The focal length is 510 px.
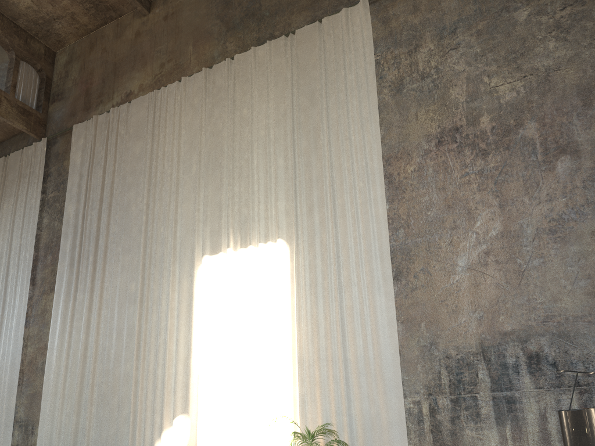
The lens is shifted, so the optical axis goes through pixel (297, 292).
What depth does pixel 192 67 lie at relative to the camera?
11.2 m

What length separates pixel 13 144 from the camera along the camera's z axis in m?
14.0

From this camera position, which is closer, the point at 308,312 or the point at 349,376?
the point at 349,376

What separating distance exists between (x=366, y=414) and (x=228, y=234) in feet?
13.4

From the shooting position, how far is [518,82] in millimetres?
7639

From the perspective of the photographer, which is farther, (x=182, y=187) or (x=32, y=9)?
(x=32, y=9)

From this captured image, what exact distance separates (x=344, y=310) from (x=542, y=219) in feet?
10.1

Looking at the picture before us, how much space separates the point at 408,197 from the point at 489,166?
126cm

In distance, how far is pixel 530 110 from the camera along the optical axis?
745 cm

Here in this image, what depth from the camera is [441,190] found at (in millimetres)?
7804

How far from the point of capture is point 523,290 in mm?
6914

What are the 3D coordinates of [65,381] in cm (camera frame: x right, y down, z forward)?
(-476, 185, 1049)

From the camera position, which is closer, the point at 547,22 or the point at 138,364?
the point at 547,22

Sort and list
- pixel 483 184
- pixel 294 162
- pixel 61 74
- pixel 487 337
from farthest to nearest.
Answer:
1. pixel 61 74
2. pixel 294 162
3. pixel 483 184
4. pixel 487 337

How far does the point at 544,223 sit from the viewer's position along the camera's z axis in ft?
22.9

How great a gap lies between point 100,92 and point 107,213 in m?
3.68

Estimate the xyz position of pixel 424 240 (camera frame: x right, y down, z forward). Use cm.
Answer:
(193, -79, 775)

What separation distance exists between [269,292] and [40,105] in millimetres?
9336

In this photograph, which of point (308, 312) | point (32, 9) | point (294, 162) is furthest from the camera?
point (32, 9)

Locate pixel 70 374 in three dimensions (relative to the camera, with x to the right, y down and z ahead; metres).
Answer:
(-4.63, 1.69, 10.43)

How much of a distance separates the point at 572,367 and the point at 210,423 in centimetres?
554

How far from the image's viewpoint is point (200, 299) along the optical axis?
9416mm
